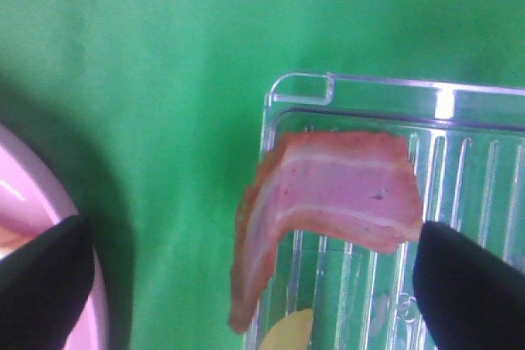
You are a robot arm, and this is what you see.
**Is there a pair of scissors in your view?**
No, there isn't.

**what sideways move puts the gripper in line with the bacon strip @ (329, 196)?**
right: 3.2 cm

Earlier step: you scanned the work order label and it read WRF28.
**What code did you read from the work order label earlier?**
WRF28

**Teleop check — nudging the hand 9 cm forward, would it still be short of the bacon strip @ (329, 196)?**
no

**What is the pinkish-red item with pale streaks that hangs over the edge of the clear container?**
It looks like a strip of bacon.

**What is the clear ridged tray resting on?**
A green surface.

